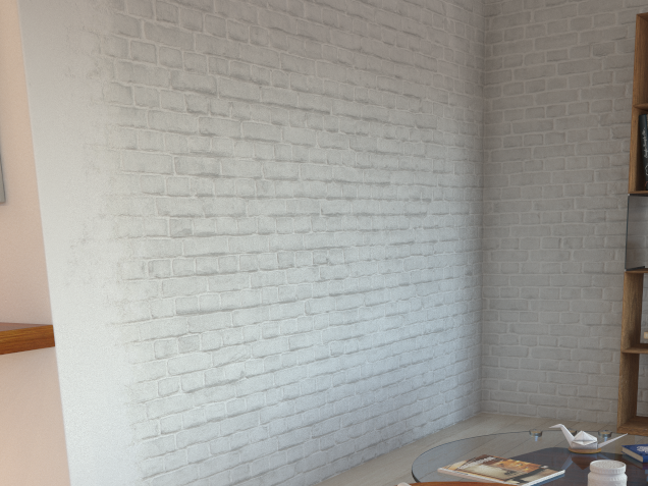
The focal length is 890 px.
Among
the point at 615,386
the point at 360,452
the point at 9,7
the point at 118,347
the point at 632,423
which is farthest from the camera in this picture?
the point at 615,386

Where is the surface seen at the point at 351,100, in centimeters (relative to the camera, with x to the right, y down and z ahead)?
(13, -65, 446)

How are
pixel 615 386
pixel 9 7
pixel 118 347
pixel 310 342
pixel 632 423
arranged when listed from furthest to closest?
pixel 615 386 > pixel 632 423 > pixel 310 342 > pixel 118 347 > pixel 9 7

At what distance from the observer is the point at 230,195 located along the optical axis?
372cm

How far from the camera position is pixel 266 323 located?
388 centimetres

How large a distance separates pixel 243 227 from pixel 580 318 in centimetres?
249

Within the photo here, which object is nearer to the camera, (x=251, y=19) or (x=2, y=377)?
(x=2, y=377)

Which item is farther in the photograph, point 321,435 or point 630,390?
point 630,390

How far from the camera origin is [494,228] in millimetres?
5652

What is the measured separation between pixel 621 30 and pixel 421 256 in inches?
64.2

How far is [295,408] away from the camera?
4039mm

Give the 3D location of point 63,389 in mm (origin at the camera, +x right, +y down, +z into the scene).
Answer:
(-875, 485, 2969)

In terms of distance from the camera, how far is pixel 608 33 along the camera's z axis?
17.3 ft

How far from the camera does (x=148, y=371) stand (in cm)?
329

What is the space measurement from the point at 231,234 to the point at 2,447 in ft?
4.03

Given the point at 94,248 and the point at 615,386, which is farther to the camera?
the point at 615,386

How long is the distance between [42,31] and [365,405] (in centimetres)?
237

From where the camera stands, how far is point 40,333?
2910mm

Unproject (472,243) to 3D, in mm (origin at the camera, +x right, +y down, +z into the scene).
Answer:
(906, 5, 5564)

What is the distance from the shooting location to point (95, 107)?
10.4 feet

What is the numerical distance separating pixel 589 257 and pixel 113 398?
320cm

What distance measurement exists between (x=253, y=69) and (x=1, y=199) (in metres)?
1.26

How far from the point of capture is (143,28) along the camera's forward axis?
3.37 meters
